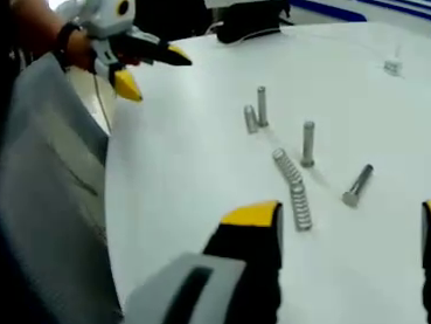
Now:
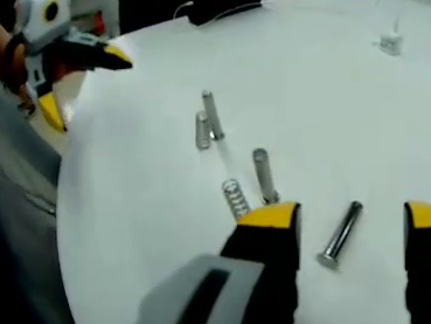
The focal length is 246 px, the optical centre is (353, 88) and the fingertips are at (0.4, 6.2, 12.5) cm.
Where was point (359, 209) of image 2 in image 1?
[370, 170]
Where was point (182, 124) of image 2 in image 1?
[229, 117]
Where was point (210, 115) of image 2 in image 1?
[261, 106]
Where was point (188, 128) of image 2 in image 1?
[236, 118]
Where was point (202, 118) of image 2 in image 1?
[249, 111]
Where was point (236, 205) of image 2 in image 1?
[282, 167]
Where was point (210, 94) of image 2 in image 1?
[264, 89]
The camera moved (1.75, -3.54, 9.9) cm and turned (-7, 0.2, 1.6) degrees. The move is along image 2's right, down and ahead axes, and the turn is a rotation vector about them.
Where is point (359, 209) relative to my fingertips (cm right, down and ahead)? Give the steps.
In image 1: (370, 170)
Lens distortion: too large to triangulate
Depth ≈ 17.8 cm
Right of the camera ≈ 0.5 cm
Down from the camera ≈ 9.7 cm
Offset = (right, down, depth) - fingertips = (0.5, 9.7, 17.8) - (0.4, 6.2, 12.5) = (0.1, 3.5, 5.3) cm
Between the fingers? no
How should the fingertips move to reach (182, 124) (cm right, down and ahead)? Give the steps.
In image 1: (229, 117)
Lens distortion: too large to triangulate
Depth ≈ 23.8 cm
Right of the camera ≈ -20.2 cm
Down from the camera ≈ 4.3 cm
Offset = (right, down, depth) - fingertips = (-20.2, 4.3, 23.8) - (0.4, 6.2, 12.5) = (-20.6, -1.9, 11.3) cm
Between the fingers? no
